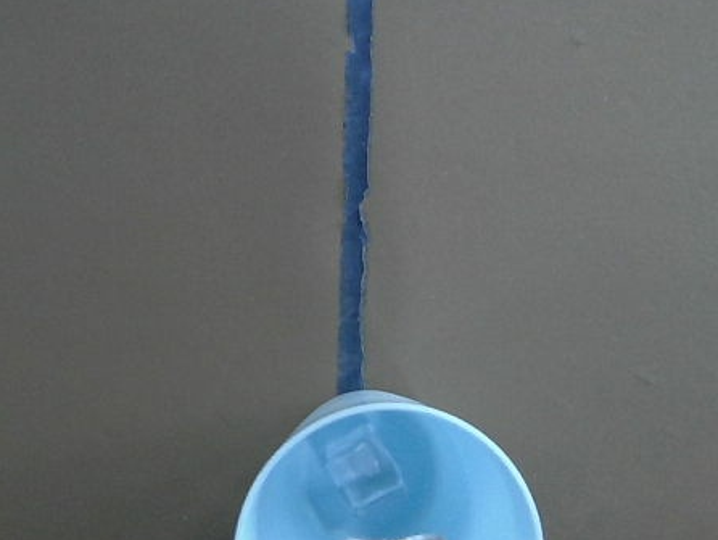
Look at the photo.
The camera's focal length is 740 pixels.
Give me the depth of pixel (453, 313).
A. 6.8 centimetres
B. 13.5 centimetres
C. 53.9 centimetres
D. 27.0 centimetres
D
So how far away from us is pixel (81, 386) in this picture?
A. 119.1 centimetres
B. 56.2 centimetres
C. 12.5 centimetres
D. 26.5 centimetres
D
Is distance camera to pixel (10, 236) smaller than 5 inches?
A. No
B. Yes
A
